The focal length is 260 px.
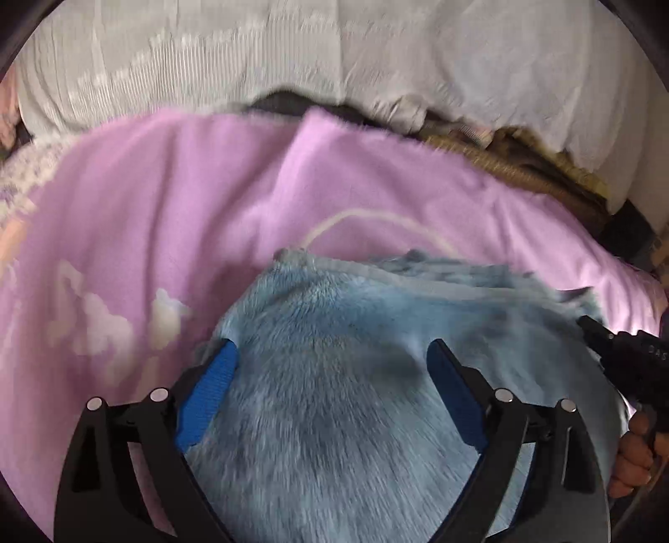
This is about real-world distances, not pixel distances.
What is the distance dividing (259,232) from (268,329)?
0.085 meters

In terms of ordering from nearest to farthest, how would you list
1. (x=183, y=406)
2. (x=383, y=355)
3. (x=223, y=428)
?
(x=183, y=406), (x=223, y=428), (x=383, y=355)

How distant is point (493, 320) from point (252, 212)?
0.621ft

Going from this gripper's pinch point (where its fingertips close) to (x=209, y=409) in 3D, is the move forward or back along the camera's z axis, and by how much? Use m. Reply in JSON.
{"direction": "back", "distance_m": 0.050}

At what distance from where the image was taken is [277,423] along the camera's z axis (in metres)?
0.096

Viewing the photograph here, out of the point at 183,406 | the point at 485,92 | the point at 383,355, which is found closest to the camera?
the point at 183,406

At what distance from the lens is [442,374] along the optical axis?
0.099m

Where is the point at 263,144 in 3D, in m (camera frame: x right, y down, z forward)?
(-0.078, -0.149, 0.260)

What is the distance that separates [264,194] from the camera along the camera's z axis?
19.8cm

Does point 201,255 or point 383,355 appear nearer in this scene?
point 383,355

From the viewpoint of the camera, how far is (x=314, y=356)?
0.387 ft

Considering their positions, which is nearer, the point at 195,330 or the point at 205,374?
the point at 205,374

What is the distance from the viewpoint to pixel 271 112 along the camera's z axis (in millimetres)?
391

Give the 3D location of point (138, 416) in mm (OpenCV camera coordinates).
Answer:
(-61, 45, 55)

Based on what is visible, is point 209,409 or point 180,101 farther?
point 180,101

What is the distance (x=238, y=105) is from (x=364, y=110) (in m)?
0.230

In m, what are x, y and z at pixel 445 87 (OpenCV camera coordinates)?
(0.194, -0.321, 0.323)

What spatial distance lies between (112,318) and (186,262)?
66 mm

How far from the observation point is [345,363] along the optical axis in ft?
0.383

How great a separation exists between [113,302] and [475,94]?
0.547 m

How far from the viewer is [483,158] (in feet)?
1.339

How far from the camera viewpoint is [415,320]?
0.136 meters

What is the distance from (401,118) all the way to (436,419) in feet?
1.514

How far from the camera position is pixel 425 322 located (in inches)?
5.40

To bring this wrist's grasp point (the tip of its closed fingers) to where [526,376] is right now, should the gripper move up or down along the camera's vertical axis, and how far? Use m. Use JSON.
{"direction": "down", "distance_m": 0.031}

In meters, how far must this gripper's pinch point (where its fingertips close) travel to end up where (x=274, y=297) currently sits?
0.038

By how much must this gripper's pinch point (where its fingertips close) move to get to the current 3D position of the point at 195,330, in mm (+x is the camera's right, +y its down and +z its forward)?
(-78, -3, 2)
